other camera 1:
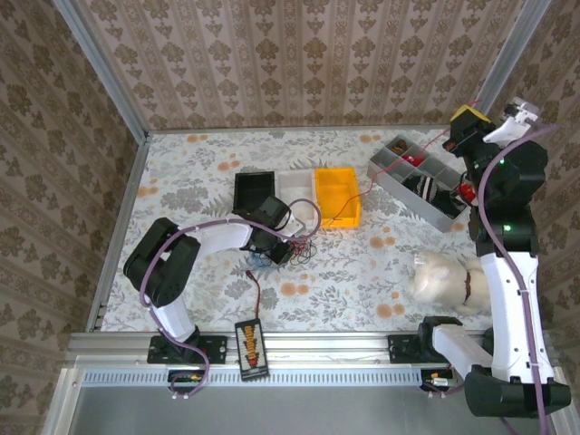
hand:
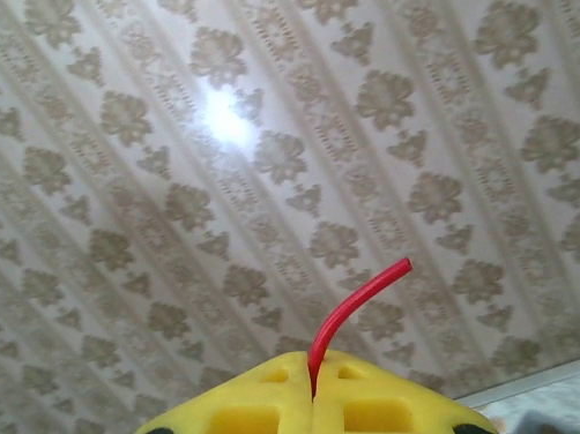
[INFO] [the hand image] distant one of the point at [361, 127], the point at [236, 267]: the point at [236, 267]
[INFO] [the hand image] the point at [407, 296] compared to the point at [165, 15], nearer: the point at [165, 15]
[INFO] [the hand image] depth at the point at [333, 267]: 602mm
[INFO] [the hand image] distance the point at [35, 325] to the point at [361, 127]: 590mm
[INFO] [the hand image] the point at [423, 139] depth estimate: 513mm
